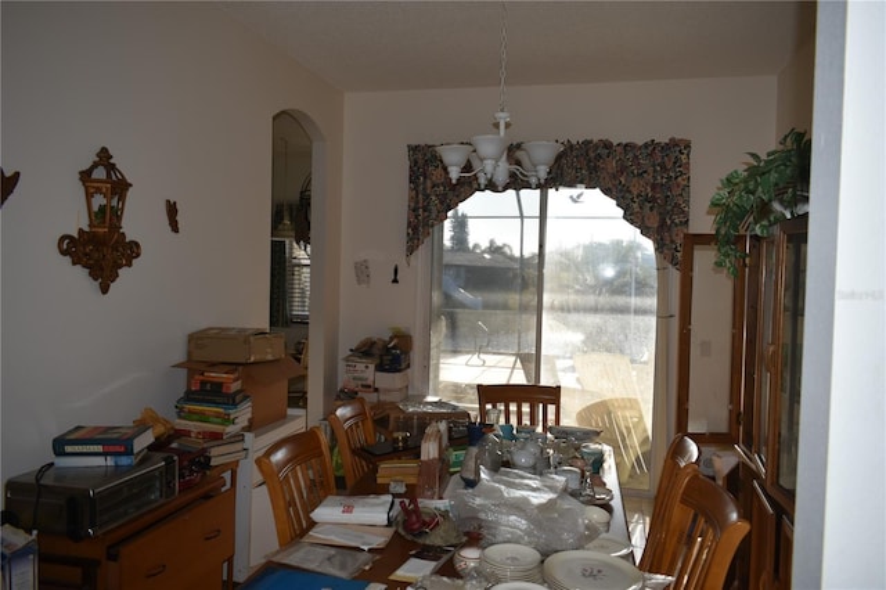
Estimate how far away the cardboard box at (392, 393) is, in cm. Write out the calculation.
Opposite edges: (376, 395), (408, 394)
Real size: about 22.8 cm
Size in the image = sqrt((408 - 376)^2 + (395 - 394)^2) = 32 px
Focal length: about 630 px
Depth = focal length * real size / size in the image = 630 * 22.8 / 32 = 448.9 cm
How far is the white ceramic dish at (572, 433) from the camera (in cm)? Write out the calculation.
Opposite edges: (548, 431), (600, 435)
Real size: about 24.1 cm
Size in the image = sqrt((600 - 548)^2 + (435 - 431)^2) = 52 px
Depth = focal length * real size / size in the image = 630 * 24.1 / 52 = 292.0 cm
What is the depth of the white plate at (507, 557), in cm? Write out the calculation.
Opposite edges: (481, 554), (542, 557)
Real size: about 15.4 cm
Size in the image = sqrt((542 - 481)^2 + (557 - 554)^2) = 61 px
Depth = focal length * real size / size in the image = 630 * 15.4 / 61 = 159.0 cm
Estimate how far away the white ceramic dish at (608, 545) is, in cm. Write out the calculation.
Opposite edges: (590, 542), (632, 552)
Real size: about 11.6 cm
Size in the image = sqrt((632 - 590)^2 + (552 - 542)^2) = 43 px
Depth = focal length * real size / size in the image = 630 * 11.6 / 43 = 170.0 cm
